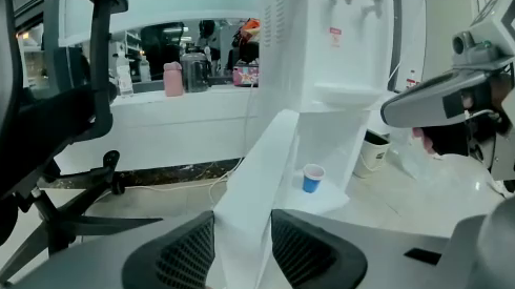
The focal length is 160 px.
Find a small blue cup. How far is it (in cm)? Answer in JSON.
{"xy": [312, 179], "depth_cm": 47.4}
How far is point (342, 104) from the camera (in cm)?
31.4
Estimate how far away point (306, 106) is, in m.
0.30
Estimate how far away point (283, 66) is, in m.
0.35
